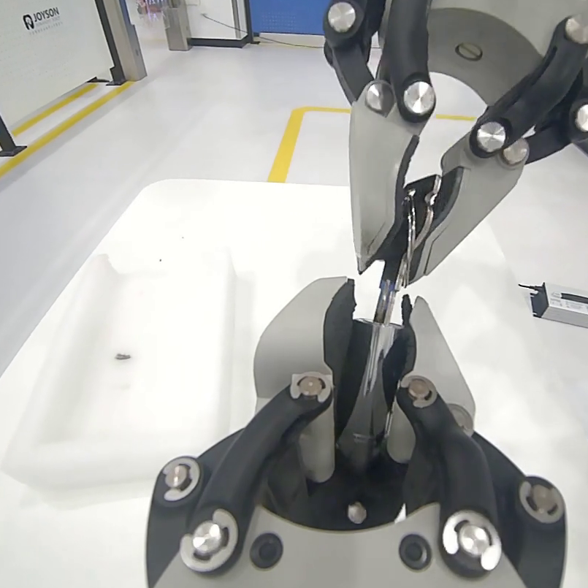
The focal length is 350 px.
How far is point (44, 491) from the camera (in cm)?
27.3
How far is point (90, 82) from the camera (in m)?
2.908
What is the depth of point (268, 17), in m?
4.122
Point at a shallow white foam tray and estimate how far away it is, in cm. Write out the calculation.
Location: (104, 415)
Opposite edges: (42, 366), (229, 375)
Span in the image = √((229 - 42)² + (375 - 366)²) = 187 px
Physical span ≈ 16.9 cm
Depth = focal length × physical span / span in the image = 350 × 16.9 / 187 = 31.6 cm
